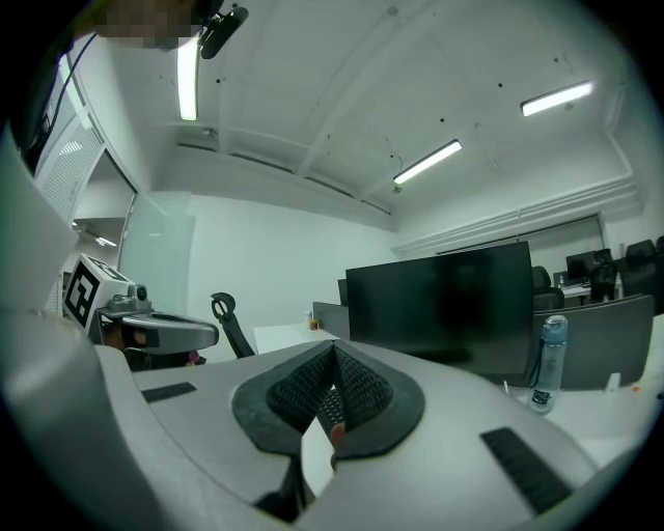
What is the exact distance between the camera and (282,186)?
8.677 ft

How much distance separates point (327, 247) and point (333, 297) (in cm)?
90.4

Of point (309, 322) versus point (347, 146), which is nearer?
point (309, 322)

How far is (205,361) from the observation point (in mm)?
1425

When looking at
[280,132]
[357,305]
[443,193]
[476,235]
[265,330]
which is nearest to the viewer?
[357,305]

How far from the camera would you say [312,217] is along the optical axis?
283.4cm

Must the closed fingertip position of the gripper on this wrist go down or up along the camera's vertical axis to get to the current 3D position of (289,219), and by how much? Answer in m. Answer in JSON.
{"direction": "up", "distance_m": 0.817}

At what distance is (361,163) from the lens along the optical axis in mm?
2803

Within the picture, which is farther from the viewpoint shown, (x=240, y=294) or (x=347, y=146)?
(x=347, y=146)

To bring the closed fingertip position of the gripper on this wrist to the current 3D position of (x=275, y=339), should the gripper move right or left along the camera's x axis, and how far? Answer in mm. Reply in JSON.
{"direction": "left", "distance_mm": 448}

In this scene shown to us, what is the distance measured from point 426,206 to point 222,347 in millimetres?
4665

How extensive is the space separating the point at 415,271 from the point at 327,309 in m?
0.995

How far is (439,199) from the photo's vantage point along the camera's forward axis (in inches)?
115.24

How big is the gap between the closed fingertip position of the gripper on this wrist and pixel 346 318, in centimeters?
102.4

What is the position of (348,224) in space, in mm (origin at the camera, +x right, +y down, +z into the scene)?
(297, -835, 3253)

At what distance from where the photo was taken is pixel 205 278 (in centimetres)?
173.4

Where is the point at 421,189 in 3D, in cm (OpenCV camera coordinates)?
(210.7, -179.6, 327.2)

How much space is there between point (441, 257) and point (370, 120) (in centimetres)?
264.8

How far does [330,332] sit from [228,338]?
2.608ft

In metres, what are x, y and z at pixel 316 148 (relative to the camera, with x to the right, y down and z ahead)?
(-0.283, -1.905, 2.242)

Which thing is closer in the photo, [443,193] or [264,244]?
[264,244]

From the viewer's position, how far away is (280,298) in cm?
221.9

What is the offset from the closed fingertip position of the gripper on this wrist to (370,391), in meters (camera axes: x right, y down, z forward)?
(0.024, 0.007, -0.046)

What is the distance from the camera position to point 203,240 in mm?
1801

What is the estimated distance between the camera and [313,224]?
280.1 centimetres

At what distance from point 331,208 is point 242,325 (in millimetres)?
2617

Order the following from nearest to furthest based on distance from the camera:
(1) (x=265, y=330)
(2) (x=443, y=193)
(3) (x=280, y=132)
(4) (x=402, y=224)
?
1. (1) (x=265, y=330)
2. (3) (x=280, y=132)
3. (2) (x=443, y=193)
4. (4) (x=402, y=224)
